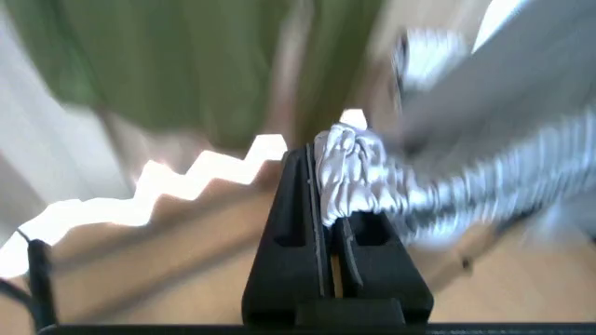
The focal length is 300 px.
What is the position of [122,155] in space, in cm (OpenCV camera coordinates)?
(-37.3, -2.1, 65.5)

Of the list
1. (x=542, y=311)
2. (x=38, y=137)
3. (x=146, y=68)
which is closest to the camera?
(x=146, y=68)

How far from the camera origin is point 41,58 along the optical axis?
0.405m

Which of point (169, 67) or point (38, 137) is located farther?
point (38, 137)

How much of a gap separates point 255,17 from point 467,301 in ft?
2.802

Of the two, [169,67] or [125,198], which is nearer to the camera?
[169,67]

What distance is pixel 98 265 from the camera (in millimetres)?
736

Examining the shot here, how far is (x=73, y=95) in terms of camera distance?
1.485 feet

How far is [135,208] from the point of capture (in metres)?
0.769

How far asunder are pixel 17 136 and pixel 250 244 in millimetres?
546

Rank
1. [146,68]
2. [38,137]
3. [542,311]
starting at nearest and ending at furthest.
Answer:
[146,68], [38,137], [542,311]

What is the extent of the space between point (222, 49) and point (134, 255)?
2.082 feet

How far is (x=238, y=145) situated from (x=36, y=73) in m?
0.296

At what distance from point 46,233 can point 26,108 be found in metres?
0.401

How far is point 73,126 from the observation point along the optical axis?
20.85 inches

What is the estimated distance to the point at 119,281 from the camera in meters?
0.719

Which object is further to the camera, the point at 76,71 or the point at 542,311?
the point at 542,311

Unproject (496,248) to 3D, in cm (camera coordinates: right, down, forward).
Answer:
(61.5, 25.3, 89.7)

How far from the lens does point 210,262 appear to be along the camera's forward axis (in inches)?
30.54

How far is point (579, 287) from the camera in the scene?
84.8 cm

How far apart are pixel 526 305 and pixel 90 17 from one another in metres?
1.121

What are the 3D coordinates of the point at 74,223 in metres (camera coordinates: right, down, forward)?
(-0.567, 0.152, 0.771)

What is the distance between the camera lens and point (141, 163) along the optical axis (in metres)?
0.725
